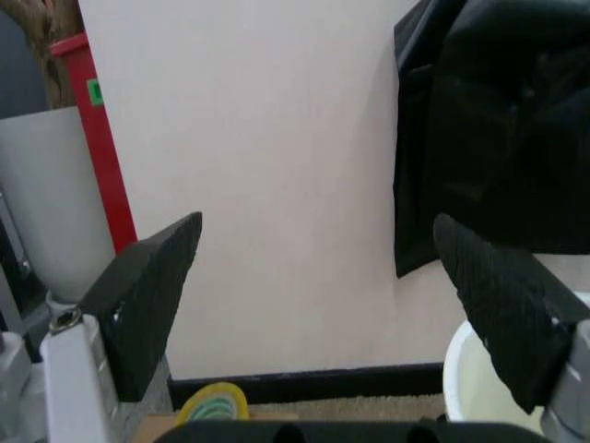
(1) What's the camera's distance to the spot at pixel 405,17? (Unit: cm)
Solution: 40.8 cm.
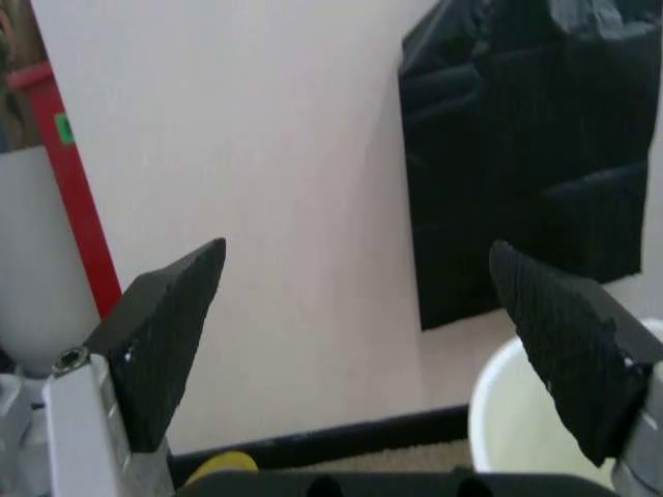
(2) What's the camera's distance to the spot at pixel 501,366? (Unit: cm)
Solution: 30.3 cm.
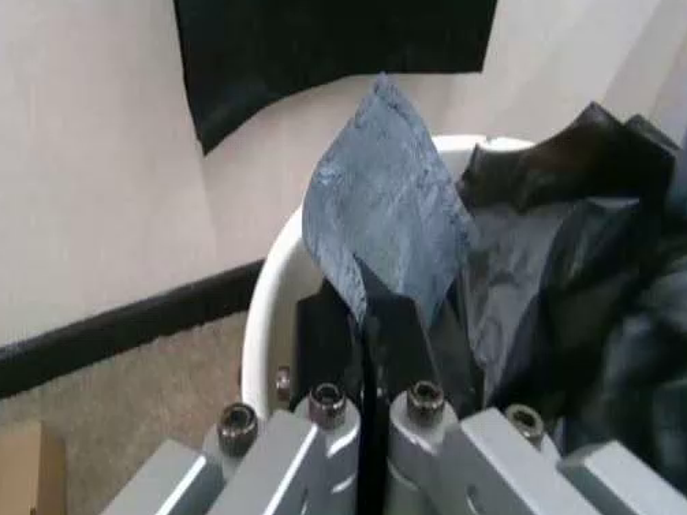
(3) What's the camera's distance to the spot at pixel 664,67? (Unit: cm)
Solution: 68.3 cm.
